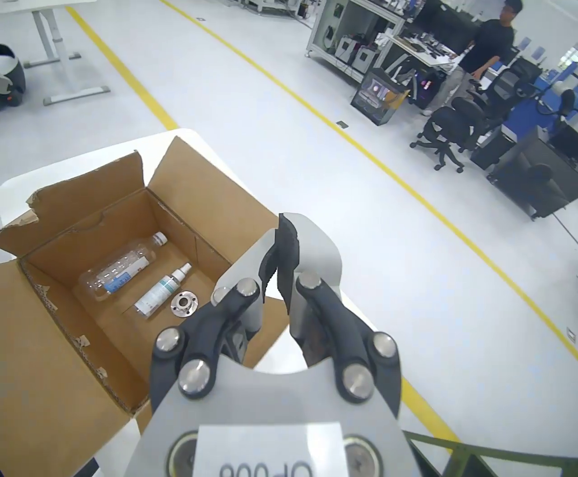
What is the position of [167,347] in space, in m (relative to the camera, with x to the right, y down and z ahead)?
(-0.035, 0.037, 0.068)

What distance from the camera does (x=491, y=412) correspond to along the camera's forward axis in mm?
1092

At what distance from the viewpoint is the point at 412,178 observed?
6.750 feet

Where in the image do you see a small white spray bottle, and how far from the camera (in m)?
(162, 289), 0.457 m

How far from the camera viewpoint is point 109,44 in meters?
2.065

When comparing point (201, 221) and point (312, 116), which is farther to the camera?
point (312, 116)

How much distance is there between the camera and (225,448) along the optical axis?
1.78 inches

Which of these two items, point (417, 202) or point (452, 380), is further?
point (417, 202)

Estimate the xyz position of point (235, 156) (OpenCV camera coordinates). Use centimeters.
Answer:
(-32.0, -56.7, 162.1)

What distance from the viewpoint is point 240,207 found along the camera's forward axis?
1.224ft

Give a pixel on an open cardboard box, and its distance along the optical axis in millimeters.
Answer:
(55, 316), 293 millimeters

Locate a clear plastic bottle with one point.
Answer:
(116, 271)

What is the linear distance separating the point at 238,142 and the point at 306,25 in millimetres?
4201

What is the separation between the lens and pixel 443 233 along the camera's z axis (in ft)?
5.788

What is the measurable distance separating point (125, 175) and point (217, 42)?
3.299 m

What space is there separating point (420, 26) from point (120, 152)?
10.453 feet

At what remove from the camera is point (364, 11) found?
258.4 cm

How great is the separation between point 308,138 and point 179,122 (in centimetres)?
108.4

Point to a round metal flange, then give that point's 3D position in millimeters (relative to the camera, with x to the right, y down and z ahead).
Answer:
(184,305), at (-207, 161, 476)

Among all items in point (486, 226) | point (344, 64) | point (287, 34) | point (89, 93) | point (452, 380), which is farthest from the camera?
point (287, 34)

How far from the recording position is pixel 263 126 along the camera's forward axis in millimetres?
1894
